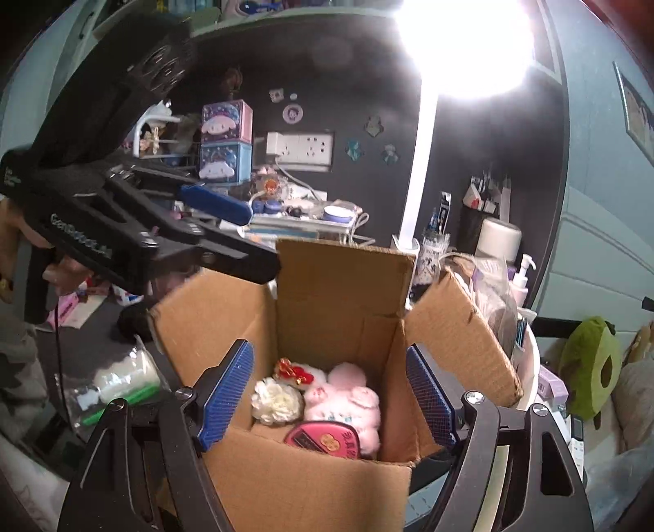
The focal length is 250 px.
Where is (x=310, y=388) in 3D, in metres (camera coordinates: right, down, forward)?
(-0.017, 0.112, 0.241)

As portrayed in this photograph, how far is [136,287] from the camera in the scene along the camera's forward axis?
0.07 metres

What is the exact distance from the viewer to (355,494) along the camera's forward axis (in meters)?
0.09

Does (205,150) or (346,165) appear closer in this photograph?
(205,150)

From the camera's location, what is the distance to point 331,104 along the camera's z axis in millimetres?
477

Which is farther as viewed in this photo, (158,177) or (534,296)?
(534,296)

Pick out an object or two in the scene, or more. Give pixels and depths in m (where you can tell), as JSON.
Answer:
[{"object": "red bow", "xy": [292, 370], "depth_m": 0.252}, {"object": "white lamp post", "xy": [416, 172], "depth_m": 0.371}, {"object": "pink plush toy", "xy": [348, 401], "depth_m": 0.221}, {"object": "open cardboard box", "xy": [339, 286], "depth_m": 0.239}, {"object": "green plush", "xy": [589, 364]}, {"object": "cream flower", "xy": [276, 401], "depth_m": 0.229}]

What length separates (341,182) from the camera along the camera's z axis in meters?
0.55

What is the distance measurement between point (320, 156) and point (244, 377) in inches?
22.04

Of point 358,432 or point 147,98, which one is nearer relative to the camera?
point 147,98

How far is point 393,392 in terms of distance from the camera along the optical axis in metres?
0.21

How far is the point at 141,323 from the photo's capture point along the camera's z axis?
297 millimetres

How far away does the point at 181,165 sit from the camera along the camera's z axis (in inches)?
20.07

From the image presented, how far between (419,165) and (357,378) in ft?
1.10

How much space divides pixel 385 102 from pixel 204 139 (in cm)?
39.8

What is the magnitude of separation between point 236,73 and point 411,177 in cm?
43.4

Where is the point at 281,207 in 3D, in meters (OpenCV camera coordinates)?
(-0.083, -0.131, 0.446)

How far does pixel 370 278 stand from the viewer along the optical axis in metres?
0.23
